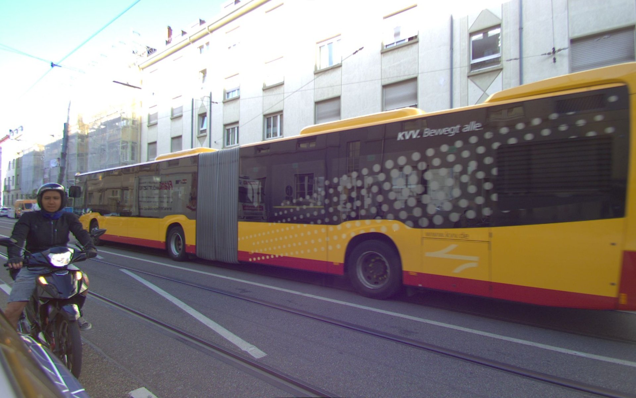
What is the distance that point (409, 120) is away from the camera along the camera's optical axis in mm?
5008

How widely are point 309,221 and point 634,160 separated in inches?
173

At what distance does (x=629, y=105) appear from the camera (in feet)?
11.6

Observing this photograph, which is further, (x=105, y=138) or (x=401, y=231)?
(x=105, y=138)

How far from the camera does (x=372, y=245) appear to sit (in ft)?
17.4

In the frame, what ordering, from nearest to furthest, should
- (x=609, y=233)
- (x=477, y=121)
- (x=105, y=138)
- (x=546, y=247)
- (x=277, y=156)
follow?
(x=609, y=233) → (x=546, y=247) → (x=477, y=121) → (x=277, y=156) → (x=105, y=138)

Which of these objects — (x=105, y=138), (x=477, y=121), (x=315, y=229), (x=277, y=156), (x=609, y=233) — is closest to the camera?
(x=609, y=233)

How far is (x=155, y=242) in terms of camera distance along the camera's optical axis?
9.55 metres

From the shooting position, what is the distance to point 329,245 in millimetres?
5789

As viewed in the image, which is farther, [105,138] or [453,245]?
[105,138]

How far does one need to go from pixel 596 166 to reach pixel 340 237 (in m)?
3.49

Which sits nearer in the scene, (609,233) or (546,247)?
(609,233)

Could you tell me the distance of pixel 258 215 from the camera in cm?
698

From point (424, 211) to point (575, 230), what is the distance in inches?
68.0

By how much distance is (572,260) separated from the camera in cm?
375

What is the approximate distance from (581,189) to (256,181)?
17.6 feet

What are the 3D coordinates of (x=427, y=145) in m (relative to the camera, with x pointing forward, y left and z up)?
(4.88, -1.69, 0.75)

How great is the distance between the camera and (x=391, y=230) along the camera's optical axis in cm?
510

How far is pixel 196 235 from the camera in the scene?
27.4 feet

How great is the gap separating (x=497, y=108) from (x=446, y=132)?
666mm

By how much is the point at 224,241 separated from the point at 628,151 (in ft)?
23.1

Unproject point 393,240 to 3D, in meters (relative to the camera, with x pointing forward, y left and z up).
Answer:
(5.07, -1.24, -0.63)

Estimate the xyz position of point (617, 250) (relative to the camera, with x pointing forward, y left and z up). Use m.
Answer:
(3.53, -3.25, -0.55)
